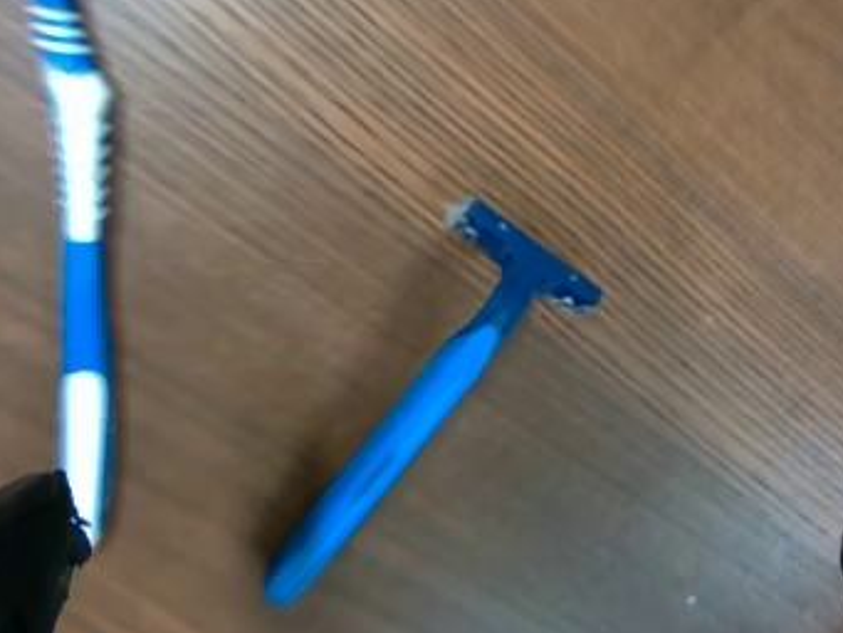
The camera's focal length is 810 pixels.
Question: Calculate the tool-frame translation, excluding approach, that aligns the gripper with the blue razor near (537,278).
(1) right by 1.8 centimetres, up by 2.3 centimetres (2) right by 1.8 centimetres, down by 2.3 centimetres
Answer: 2

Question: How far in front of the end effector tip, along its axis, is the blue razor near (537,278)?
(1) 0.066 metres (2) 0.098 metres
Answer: 2

